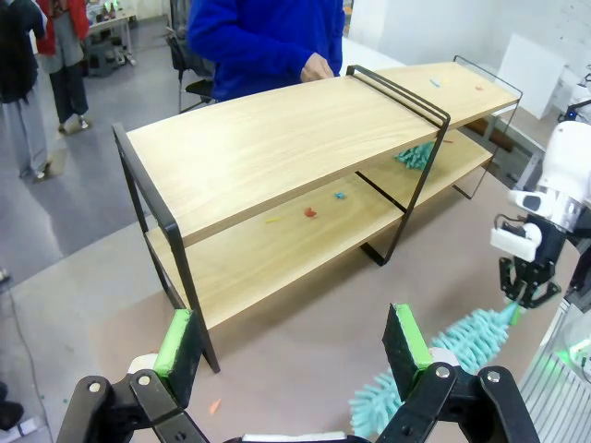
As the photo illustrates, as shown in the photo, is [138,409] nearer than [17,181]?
Yes

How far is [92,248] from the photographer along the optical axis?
156.7cm

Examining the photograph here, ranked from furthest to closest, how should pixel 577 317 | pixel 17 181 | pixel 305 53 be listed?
1. pixel 17 181
2. pixel 577 317
3. pixel 305 53

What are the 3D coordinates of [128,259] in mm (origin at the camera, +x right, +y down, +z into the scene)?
(-840, 168, 1544)

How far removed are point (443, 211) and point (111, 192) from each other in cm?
186.3

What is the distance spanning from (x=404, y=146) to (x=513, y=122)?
1.627 m

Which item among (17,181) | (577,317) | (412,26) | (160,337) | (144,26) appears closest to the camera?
(160,337)

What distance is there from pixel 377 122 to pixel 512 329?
55.1cm

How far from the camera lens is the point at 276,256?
50.4 centimetres

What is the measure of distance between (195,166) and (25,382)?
58.82 inches

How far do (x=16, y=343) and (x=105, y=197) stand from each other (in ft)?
3.431

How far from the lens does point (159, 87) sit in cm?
285.4

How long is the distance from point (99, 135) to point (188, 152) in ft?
8.092

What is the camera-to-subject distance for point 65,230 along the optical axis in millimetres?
1635

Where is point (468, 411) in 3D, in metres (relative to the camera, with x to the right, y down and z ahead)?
(0.057, 0.061, 0.088)

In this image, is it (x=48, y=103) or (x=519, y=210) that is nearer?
(x=519, y=210)

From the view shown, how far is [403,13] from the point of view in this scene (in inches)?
60.97

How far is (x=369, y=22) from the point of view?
1.580 metres

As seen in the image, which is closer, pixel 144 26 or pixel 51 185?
pixel 51 185

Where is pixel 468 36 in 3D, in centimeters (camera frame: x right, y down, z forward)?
(134.2, -147.2, 205.3)

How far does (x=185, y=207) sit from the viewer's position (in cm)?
30.1

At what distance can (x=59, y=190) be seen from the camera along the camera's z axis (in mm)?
1836

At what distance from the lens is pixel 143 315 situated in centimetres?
56.4
